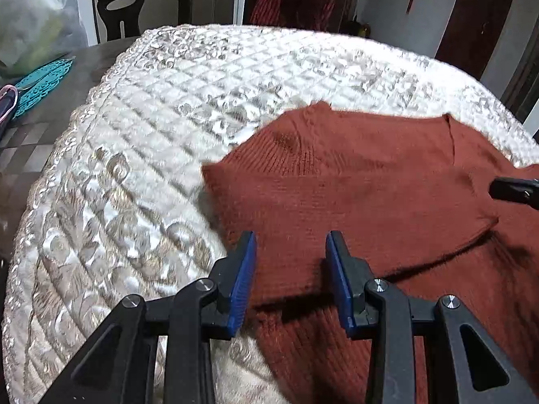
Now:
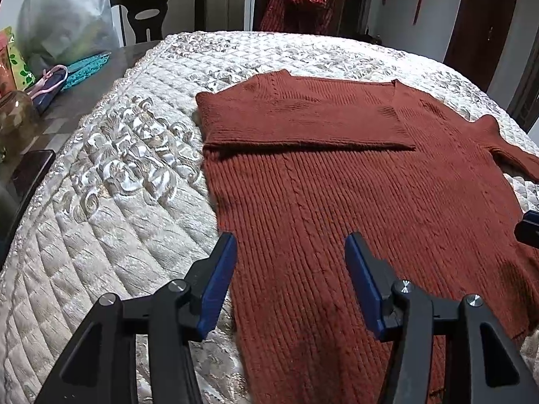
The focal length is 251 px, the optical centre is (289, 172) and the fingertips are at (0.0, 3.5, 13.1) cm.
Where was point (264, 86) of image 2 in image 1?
[306, 139]
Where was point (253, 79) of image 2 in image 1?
[285, 123]
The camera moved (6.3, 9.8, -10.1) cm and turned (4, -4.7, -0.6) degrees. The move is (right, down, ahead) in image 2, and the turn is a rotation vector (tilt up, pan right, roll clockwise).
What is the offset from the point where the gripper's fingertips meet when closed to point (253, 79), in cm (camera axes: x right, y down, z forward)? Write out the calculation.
In image 1: (285, 123)
Lens distortion: too large to triangulate
Depth ≈ 32.0 cm
Right of the camera ≈ -4.9 cm
Down from the camera ≈ -12.5 cm
From the fingertips = (right, down, depth) - fingertips = (-4.9, -12.5, 32.0) - (0.0, 3.5, 13.1) = (-4.9, -16.0, 18.9) cm
Between the fingers? no
